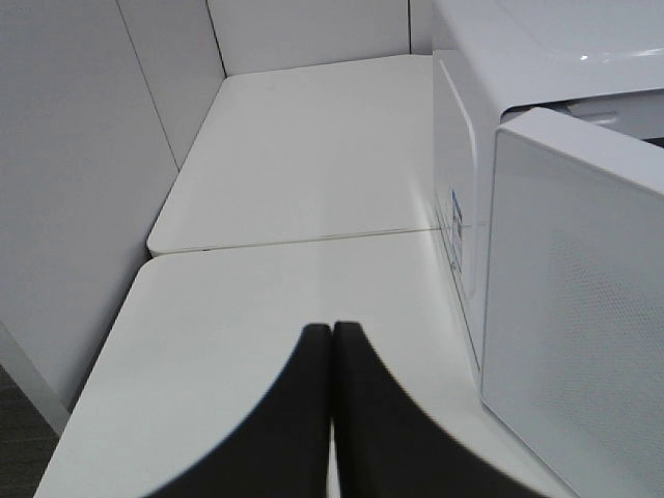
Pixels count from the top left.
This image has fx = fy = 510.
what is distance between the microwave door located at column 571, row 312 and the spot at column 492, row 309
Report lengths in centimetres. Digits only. 6.8
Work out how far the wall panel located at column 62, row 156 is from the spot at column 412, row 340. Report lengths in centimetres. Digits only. 39.8
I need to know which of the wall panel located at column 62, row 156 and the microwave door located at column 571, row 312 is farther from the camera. wall panel
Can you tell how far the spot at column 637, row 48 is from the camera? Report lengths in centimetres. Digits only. 31.6
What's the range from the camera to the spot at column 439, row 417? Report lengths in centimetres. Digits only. 42.8
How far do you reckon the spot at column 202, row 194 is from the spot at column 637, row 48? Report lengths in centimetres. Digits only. 60.8
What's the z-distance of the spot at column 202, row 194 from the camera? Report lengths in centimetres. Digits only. 78.4
